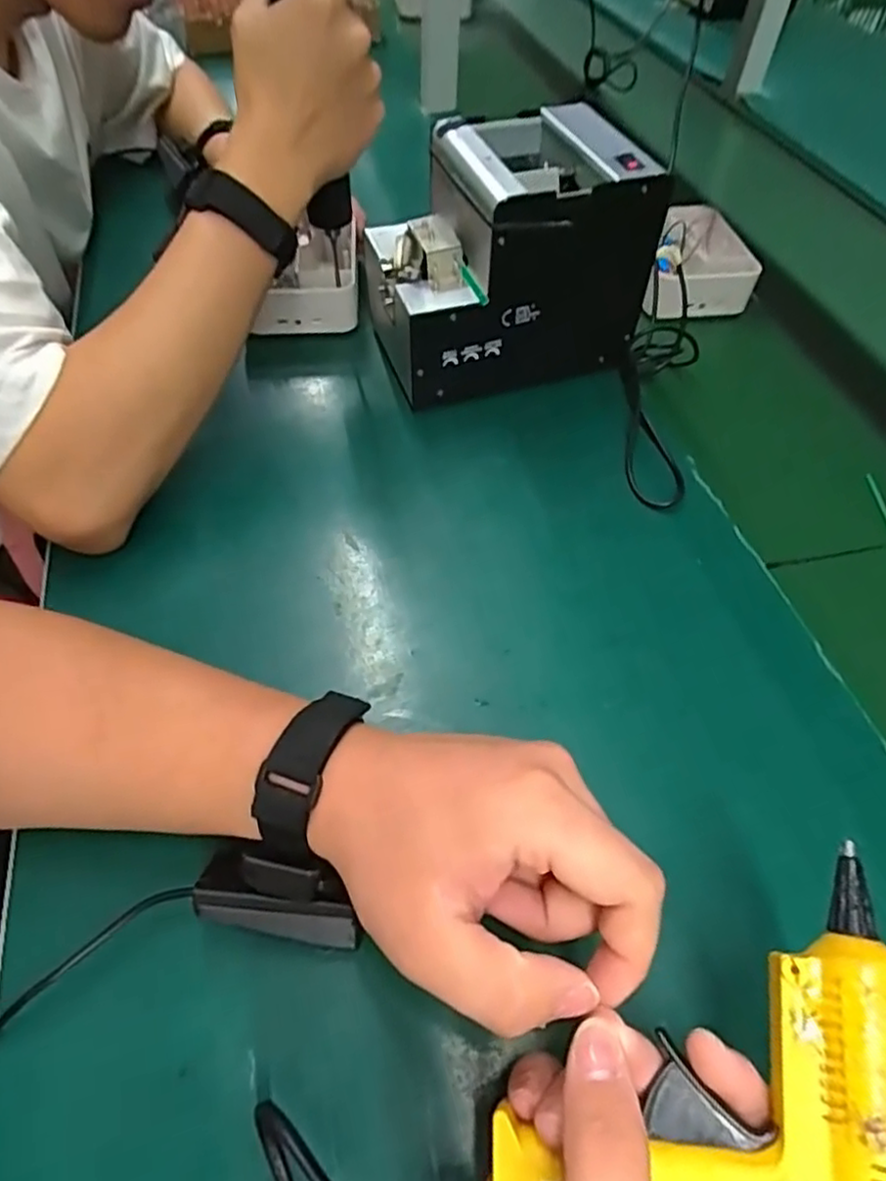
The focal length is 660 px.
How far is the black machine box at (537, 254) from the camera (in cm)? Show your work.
Endpoints: (522, 113), (522, 389)
Actual size ≈ 20.7 cm
Apparent size = 389 - 113 = 276 px
Depth = focal length · actual size / apparent size = 660 · 20.7 / 276 = 49.5 cm
